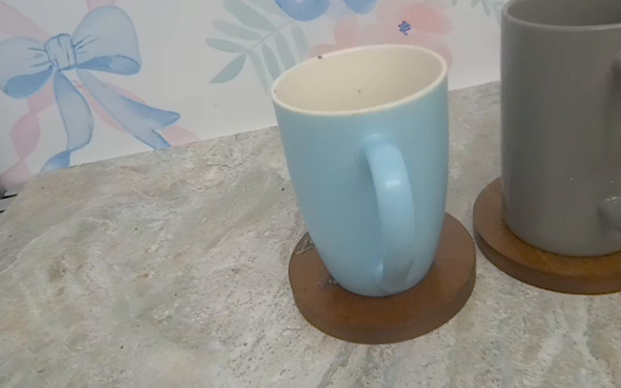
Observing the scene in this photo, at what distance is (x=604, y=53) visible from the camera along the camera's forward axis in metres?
0.21

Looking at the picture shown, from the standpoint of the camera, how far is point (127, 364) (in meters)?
0.28

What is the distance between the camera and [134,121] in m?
0.54

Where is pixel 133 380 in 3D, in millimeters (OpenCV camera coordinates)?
(-91, 91, 271)

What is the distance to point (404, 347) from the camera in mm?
251

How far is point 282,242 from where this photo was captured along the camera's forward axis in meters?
0.34

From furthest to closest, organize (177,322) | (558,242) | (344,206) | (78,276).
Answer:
1. (78,276)
2. (177,322)
3. (558,242)
4. (344,206)

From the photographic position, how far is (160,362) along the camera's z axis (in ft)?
0.91

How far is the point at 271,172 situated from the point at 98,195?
0.15 metres

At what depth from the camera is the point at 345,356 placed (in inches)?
10.03

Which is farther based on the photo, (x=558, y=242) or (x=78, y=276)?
(x=78, y=276)

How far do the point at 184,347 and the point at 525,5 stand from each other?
252 millimetres

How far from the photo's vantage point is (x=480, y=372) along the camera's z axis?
23.1 cm

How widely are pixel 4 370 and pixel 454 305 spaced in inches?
9.89

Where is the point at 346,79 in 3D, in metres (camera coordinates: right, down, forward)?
(0.020, -0.058, 0.277)

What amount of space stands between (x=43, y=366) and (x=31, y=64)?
0.32m

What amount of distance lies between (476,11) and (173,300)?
1.296ft

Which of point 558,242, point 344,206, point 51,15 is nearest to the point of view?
point 344,206

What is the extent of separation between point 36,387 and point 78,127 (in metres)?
0.31

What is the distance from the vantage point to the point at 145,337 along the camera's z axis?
295 mm

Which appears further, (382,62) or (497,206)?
(497,206)

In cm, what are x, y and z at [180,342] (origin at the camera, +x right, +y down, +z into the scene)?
(-7.1, 7.7, 28.7)

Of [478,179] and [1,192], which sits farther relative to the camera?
[1,192]
